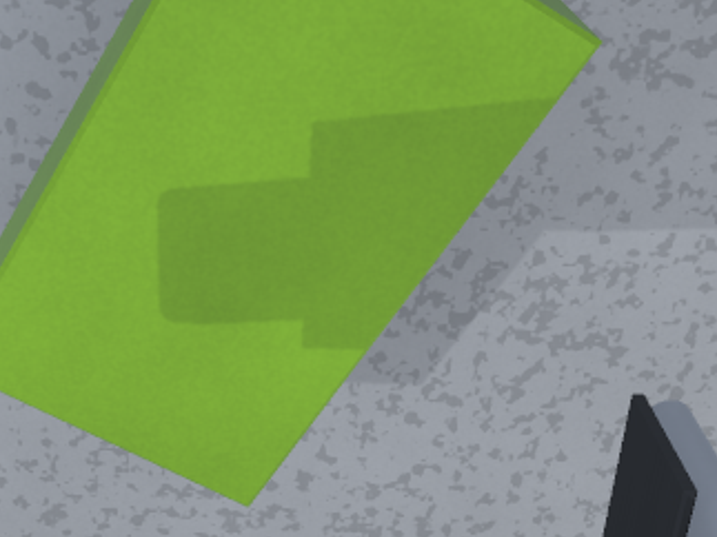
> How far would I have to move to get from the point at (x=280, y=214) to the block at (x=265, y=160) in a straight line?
It comes to 8 mm.
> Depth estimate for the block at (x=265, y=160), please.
The depth is 141 mm.
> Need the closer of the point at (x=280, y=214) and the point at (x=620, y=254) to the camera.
The point at (x=280, y=214) is in front.
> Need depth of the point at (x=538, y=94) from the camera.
Roughly 141 mm from the viewpoint.
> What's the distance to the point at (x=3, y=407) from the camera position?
I'd estimate 195 mm.
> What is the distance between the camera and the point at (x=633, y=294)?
Depth: 196 mm.
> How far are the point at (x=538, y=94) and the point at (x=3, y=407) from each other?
Close to 110 mm.
